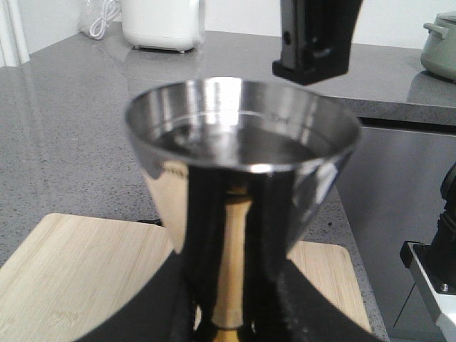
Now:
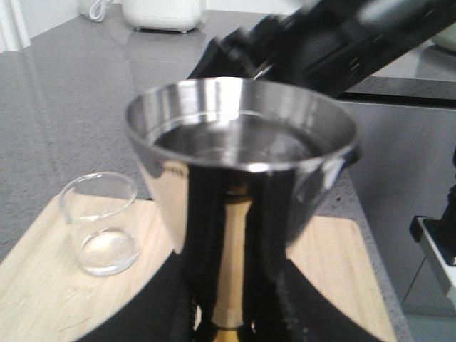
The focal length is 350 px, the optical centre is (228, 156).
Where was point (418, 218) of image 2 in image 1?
[408, 243]
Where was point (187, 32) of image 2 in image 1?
[185, 52]
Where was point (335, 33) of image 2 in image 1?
moved
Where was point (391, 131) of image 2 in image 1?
[384, 154]
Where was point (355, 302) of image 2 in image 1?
hidden
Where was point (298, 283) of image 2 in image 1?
on the gripper
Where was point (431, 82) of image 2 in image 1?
[423, 107]
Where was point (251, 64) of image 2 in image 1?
hidden
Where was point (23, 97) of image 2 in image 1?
[18, 114]
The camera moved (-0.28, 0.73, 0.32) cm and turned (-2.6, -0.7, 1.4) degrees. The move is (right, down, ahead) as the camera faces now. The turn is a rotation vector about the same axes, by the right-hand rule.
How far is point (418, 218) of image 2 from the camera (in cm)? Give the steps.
Same point in image 1: (408, 243)
Lens distortion: small
With the camera's turn undone = (408, 243) rotated by (2.6, 0.7, -1.4) degrees = (413, 222)
Shift in x = 413 - 418 = -5 px, too small to triangulate
Depth: about 48.2 cm
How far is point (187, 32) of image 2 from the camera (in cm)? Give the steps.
Same point in image 1: (185, 52)
Lens distortion: small
With the camera's turn undone = (185, 52) rotated by (2.6, 0.7, -1.4) degrees = (186, 36)
Shift in y = 36 - 32 = 4 px, too small to triangulate
Depth: about 95.7 cm
